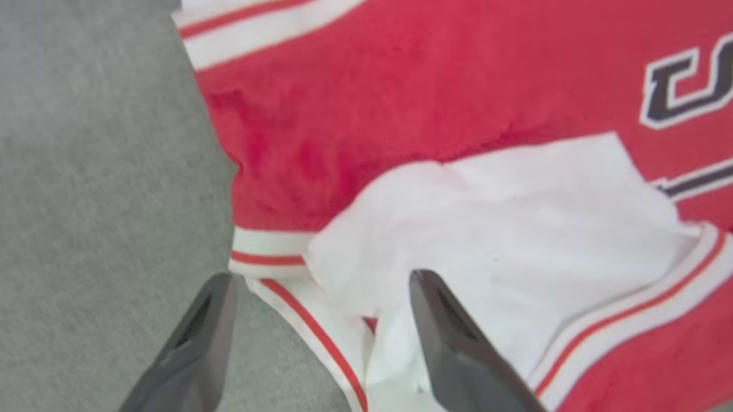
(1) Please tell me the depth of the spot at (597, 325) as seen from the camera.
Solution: 17.9 centimetres or so.
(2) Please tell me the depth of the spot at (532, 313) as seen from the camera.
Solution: 17.4 centimetres or so.
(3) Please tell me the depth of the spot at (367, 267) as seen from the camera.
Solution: 15.8 centimetres or so.
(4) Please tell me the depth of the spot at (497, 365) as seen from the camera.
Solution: 7.4 centimetres or so.
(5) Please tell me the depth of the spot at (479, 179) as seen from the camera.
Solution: 16.8 centimetres or so.
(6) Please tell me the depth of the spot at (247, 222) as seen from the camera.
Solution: 16.5 centimetres or so.
